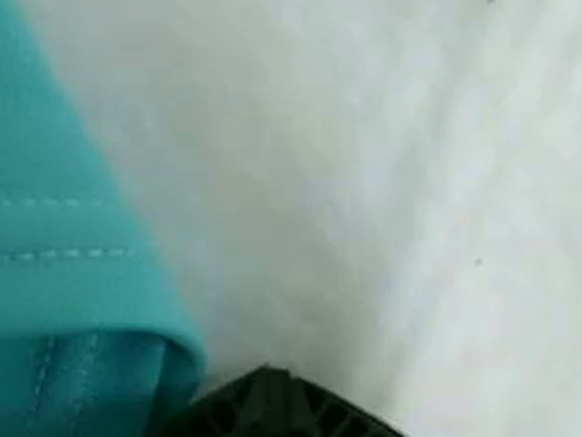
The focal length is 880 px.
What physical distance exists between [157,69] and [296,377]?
1.90 inches

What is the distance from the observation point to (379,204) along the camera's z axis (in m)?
0.124

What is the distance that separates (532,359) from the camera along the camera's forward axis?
0.130 meters

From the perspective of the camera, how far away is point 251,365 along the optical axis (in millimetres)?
138

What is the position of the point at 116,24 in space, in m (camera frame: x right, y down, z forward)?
(-0.025, -0.027, 0.129)

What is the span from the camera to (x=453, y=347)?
133mm

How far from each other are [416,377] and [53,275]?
54mm

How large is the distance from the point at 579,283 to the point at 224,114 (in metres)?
0.057

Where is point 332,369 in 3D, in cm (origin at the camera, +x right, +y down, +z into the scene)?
(0.6, 2.3, 13.6)

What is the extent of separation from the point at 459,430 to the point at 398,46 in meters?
0.058

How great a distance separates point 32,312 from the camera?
4.74 inches

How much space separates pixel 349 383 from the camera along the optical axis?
0.446 ft

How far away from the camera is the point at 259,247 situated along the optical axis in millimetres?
130

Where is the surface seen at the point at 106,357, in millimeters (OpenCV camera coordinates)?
(-26, 20, 125)

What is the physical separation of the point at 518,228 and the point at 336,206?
2.7 centimetres

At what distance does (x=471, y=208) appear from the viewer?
0.123 m

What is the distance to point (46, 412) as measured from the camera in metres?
0.125
